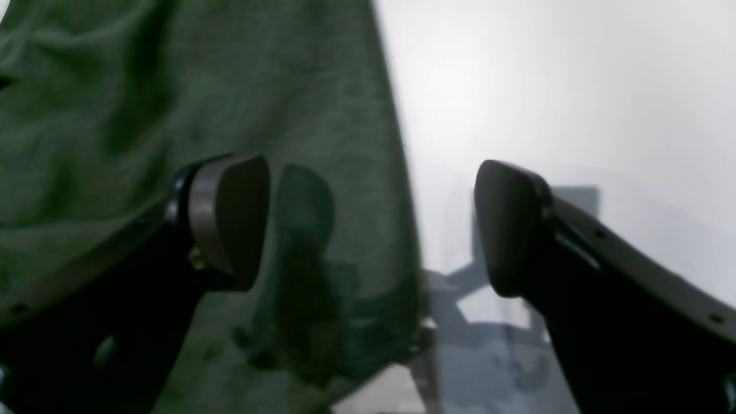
Of the two, the point at (624,199) and the point at (306,207), which one is farther back?
Answer: the point at (306,207)
Is the gap between the camera and the point at (344,223) smaller than 20 centimeters?
Answer: yes
Please estimate how far the point at (306,207) lies from the point at (624,199). (Unit: centimeters)
Answer: 12.5 centimeters
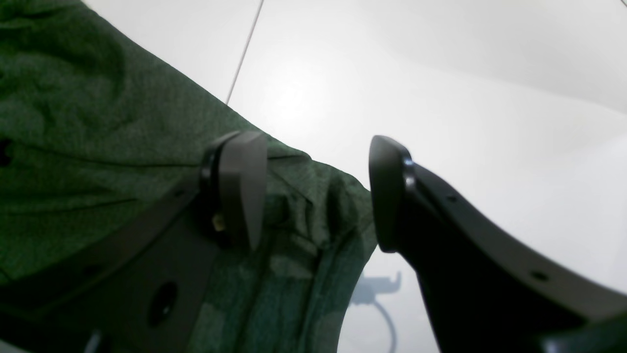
Of the two, the point at (314,148) and the point at (127,115), which one is farther back?
Answer: the point at (314,148)
Is the gap between the camera and the point at (509,48) smaller than 40 centimeters?
Answer: yes
Please estimate how far the point at (314,148) lies from the point at (59,242). (Unit: centimeters)
Answer: 15.6 centimeters
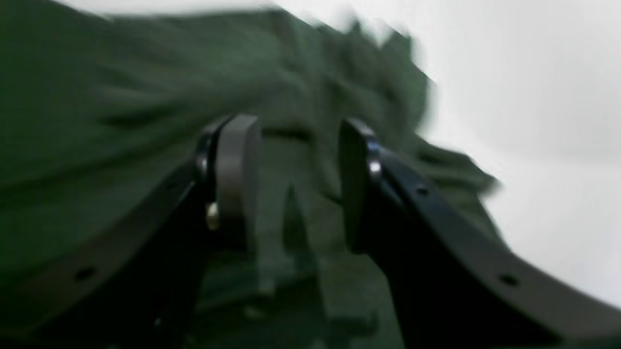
Of the two, the point at (612,79) and the point at (164,128), which one is farther back?
Answer: the point at (612,79)
Is the gap between the camera and the point at (84,186) smaller than 14 centimeters?
Answer: no
Please estimate how far the point at (589,144) lies from the point at (84,186). (Unit: centimeters)
Answer: 40.0 centimeters
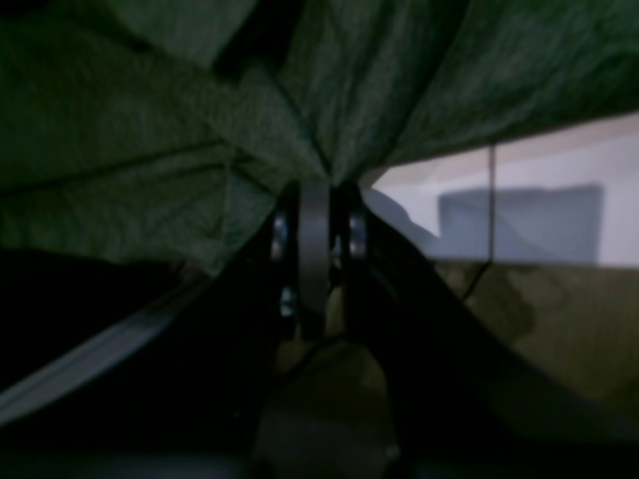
Is the gap between the camera and the point at (578,283) smaller than 20 centimeters?
Answer: yes
Please estimate how far the point at (631,263) lies from the point at (578,283). (Unit: centimeters)
Answer: 1.4 centimeters
